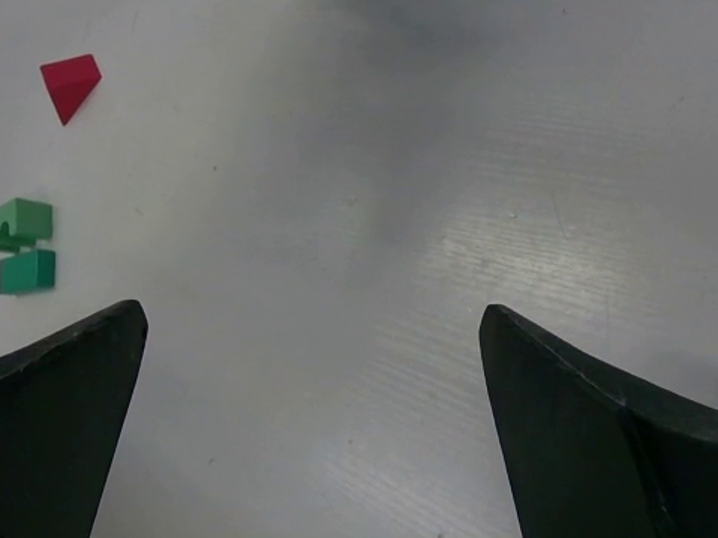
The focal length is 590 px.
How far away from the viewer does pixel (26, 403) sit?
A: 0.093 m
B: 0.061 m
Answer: A
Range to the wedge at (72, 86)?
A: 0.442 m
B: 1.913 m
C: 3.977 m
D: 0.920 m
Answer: A
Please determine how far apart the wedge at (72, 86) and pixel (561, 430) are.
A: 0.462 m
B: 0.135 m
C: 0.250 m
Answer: A
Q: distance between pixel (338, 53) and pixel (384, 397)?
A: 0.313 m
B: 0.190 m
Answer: B
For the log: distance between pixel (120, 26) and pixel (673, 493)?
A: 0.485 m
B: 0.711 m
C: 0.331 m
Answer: A
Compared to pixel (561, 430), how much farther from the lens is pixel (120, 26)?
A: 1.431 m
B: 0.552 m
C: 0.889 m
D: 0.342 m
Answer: D
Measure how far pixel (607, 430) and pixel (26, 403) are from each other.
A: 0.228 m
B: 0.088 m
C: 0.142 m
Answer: B
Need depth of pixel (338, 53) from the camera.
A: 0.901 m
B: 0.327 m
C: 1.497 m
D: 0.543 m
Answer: B
